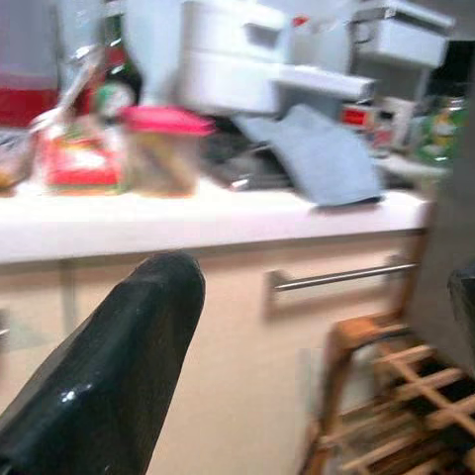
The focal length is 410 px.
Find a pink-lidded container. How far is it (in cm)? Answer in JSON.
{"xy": [166, 136], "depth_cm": 32.8}
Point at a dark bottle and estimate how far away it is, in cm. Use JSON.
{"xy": [120, 91], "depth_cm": 67.9}
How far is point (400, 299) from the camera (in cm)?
54.9
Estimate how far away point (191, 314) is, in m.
0.09
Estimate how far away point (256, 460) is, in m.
0.55
